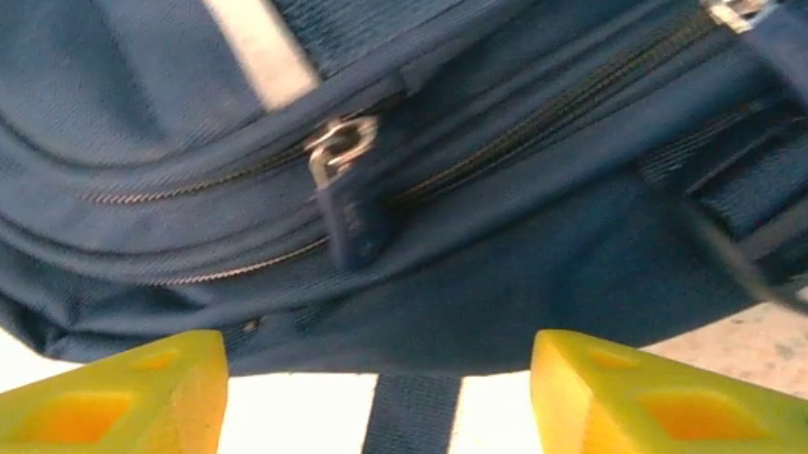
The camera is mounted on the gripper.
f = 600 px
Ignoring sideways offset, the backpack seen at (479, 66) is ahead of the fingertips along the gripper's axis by 4.5 cm.
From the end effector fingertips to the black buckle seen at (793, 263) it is 8.0 cm.
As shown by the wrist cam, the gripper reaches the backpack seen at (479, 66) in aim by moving up.
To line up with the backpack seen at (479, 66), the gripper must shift right.
